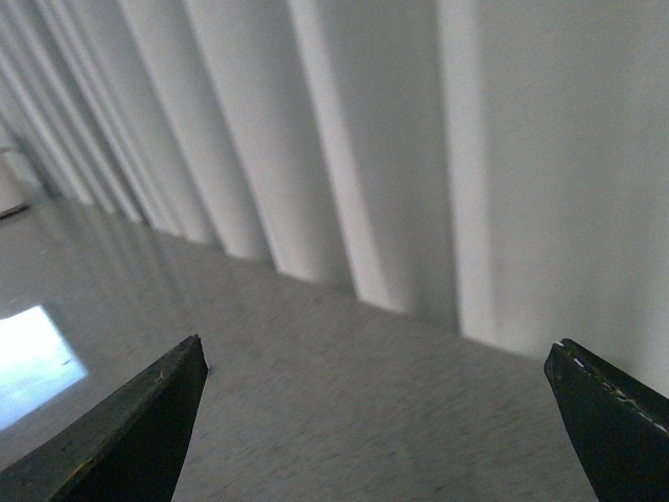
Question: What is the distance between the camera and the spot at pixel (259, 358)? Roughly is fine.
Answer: 47 centimeters

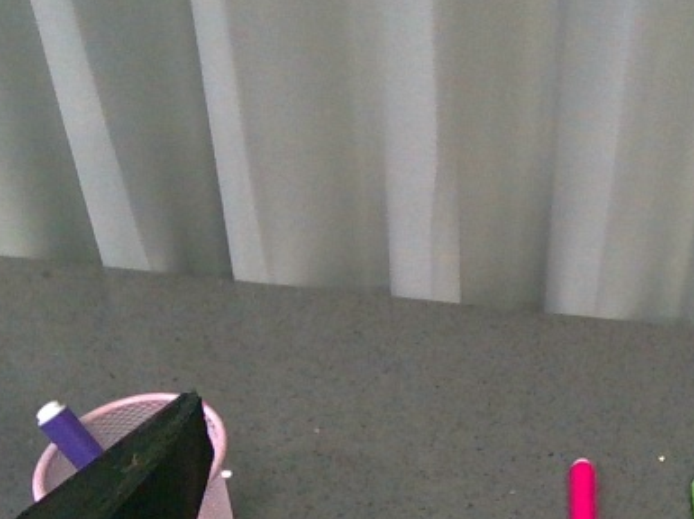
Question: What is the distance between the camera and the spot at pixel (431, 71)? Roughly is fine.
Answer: 54 centimeters

